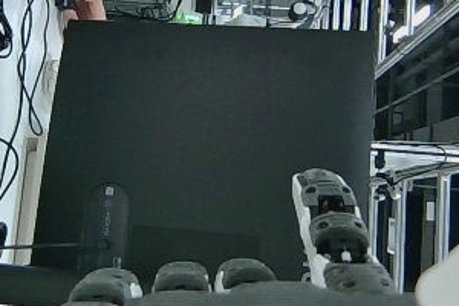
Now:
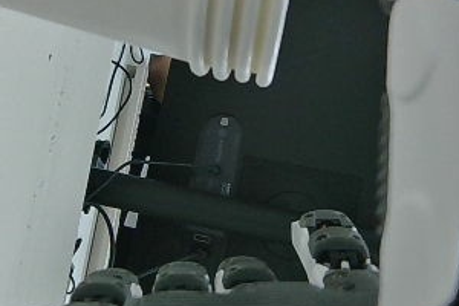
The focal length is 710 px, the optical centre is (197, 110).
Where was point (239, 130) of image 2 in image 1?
[126, 200]
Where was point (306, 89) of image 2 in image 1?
[193, 148]
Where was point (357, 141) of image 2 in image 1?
[250, 198]
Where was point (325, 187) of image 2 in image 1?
[221, 251]
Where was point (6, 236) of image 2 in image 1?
out of view
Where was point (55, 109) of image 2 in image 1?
out of view
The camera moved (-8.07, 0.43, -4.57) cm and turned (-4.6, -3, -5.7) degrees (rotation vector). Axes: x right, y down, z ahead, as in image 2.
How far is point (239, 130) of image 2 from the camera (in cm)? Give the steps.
Same point in image 1: (126, 200)
Lens distortion: small
Without the rotation = (126, 200) rotated by (4.6, 3, 5.7) degrees = (158, 137)
Parallax in x = 158 - 239 = -81 px
Pixels from centre = 158 - 197 = -39 px
Depth = (focal length × move right - pixels from centre × move ahead) / parallax = (710 × (-8.07) - (-39) × (-4.57)) / (-81) = (-5729.7 - 178.23) / (-81) = -5907.93 / (-81) = 72.9 cm
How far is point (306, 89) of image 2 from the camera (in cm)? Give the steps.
Same point in image 1: (193, 148)
Lens distortion: small
Without the rotation = (193, 148) rotated by (4.6, 3, 5.7) degrees = (229, 92)
Parallax in x = 229 - 306 = -77 px
Pixels from centre = 229 - 197 = 32 px
Depth = (focal length × move right - pixels from centre × move ahead) / parallax = (710 × (-8.07) - 32 × (-4.57)) / (-77) = (-5729.7 - (-146.24)) / (-77) = -5583.46 / (-77) = 72.5 cm
